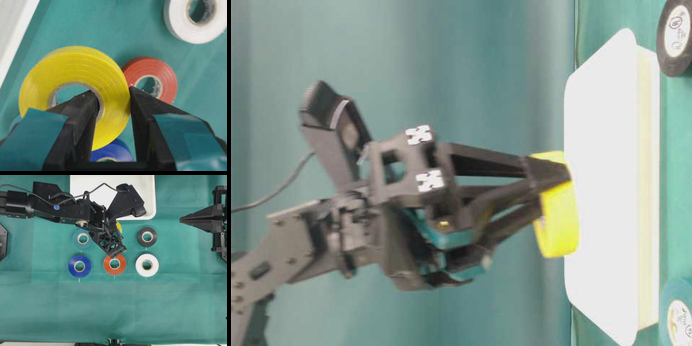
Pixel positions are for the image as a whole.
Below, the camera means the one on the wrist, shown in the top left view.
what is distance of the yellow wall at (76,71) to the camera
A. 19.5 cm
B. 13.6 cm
B. 13.6 cm

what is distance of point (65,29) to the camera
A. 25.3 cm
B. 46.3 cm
A. 25.3 cm

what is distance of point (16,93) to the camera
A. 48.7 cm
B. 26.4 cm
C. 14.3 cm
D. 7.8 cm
B. 26.4 cm

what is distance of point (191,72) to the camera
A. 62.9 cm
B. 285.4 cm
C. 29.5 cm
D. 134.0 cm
C. 29.5 cm

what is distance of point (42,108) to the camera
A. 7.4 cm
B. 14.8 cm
B. 14.8 cm

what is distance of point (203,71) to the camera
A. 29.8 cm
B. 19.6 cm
A. 29.8 cm

